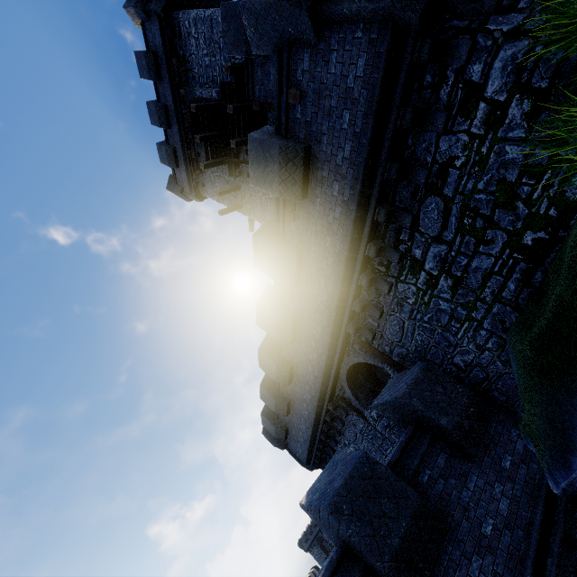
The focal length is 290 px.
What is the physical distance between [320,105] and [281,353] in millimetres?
9727

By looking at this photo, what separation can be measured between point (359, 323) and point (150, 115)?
19719mm

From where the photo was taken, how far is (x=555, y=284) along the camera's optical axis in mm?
4387

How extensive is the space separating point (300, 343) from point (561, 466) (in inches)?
335

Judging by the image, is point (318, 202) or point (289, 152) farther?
point (318, 202)

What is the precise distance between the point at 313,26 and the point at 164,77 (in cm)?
1589

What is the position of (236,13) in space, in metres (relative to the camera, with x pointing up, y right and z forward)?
(8.92, -1.68, 9.34)

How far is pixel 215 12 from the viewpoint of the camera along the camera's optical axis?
13.3m

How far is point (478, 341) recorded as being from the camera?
22.8 ft

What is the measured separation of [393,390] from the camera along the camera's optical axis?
24.4 feet

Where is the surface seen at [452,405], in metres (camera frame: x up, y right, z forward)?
(-2.69, 3.77, 6.64)

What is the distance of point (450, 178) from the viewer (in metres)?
5.79

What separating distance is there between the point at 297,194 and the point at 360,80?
9.21ft

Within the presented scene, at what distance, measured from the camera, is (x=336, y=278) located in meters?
8.54

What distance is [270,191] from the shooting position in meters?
8.02

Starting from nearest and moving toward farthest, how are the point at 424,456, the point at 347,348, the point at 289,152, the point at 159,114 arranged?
the point at 424,456
the point at 289,152
the point at 347,348
the point at 159,114

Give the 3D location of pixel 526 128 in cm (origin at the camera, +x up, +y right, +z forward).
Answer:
(262, 389, 472)

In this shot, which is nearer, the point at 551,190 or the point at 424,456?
the point at 551,190

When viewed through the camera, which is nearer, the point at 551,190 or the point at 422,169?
the point at 551,190

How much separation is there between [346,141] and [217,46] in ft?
40.5

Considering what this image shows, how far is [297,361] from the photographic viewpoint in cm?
1237

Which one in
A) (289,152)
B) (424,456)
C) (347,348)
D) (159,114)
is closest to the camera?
(424,456)

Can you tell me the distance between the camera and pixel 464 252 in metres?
6.24
